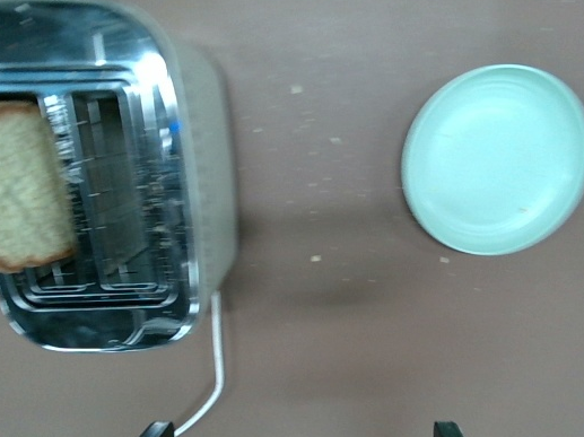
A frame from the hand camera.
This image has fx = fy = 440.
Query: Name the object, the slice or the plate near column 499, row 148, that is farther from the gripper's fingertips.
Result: The plate
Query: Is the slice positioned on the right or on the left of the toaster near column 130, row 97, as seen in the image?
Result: Left
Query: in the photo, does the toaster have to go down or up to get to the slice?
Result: Down
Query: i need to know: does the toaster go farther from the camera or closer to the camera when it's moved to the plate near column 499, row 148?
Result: Farther
